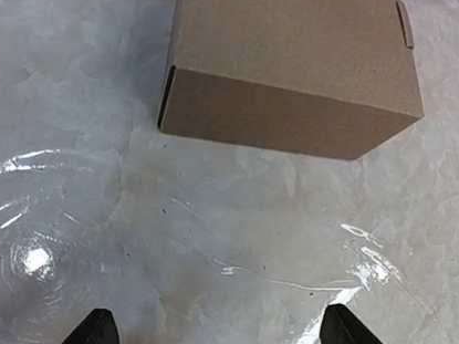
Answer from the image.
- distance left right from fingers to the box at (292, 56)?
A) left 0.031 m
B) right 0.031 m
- B
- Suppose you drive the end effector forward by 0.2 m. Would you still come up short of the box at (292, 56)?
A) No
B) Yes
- A
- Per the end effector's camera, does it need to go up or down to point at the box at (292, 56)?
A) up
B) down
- A
